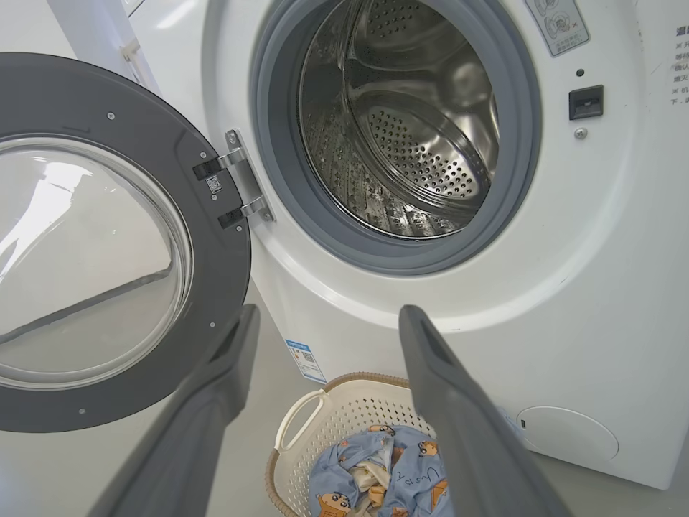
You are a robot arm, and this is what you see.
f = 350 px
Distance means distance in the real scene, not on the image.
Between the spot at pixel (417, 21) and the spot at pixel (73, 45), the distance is 127.2 cm.
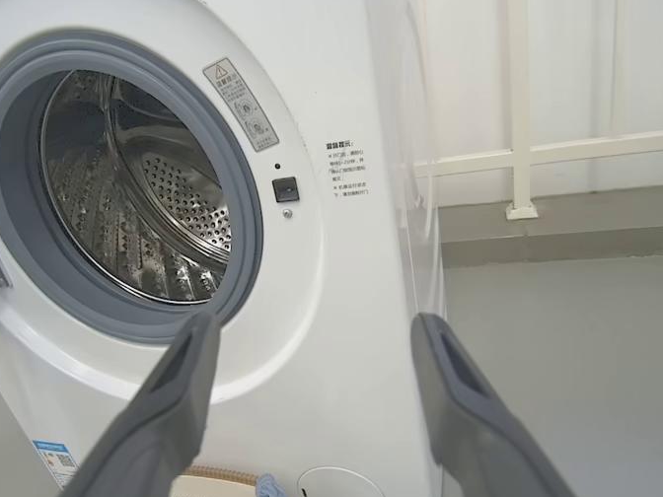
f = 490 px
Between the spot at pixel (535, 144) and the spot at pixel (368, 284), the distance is 88.3 cm.
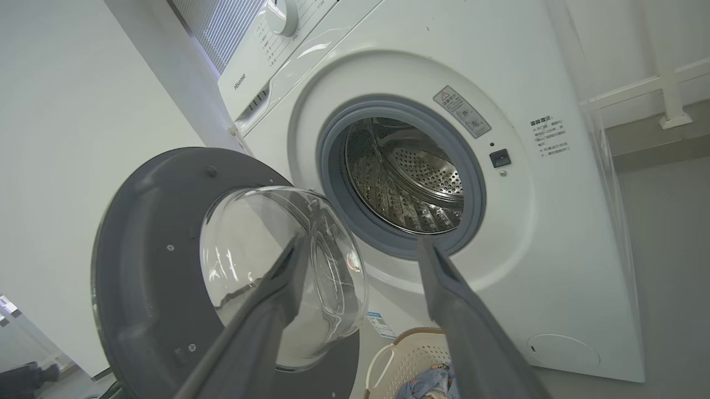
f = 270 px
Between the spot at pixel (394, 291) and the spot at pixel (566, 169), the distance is 41.1 cm.
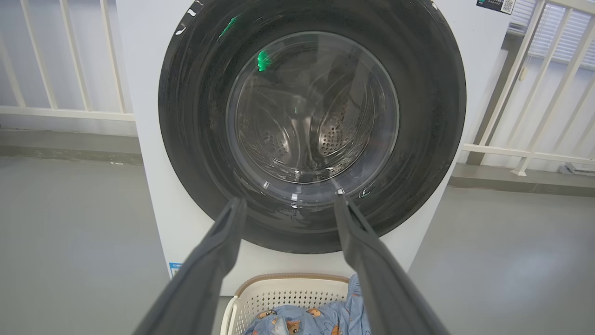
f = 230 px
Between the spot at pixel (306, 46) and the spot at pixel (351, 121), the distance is 14.4 cm.
